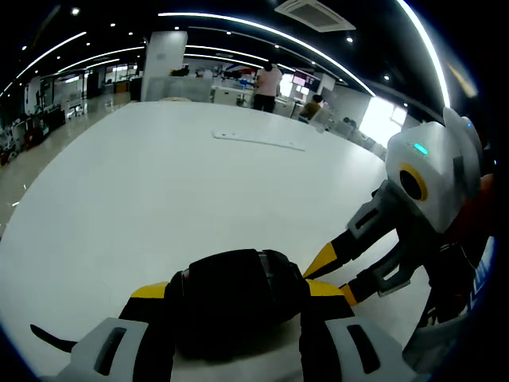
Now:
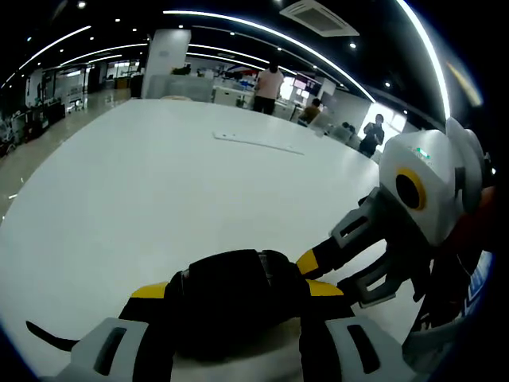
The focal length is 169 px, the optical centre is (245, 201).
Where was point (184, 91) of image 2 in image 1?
[183, 93]
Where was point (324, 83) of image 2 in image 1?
[324, 79]
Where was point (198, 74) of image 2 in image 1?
[197, 75]
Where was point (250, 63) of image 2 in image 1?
[249, 61]
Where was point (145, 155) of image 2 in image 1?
[146, 157]
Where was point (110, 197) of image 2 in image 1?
[111, 200]
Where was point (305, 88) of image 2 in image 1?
[305, 85]
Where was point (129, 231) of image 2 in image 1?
[130, 233]
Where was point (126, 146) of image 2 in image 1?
[126, 149]
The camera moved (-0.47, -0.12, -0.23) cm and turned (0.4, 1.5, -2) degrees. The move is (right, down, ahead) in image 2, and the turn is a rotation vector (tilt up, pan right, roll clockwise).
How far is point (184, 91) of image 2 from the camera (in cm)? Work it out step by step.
Match in image 1: (183, 93)
Lens distortion: too large to triangulate
Estimated depth ≈ 85.9 cm
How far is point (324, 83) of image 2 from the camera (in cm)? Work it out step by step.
Match in image 1: (324, 79)
Lens distortion: too large to triangulate
Estimated depth ≈ 468.9 cm
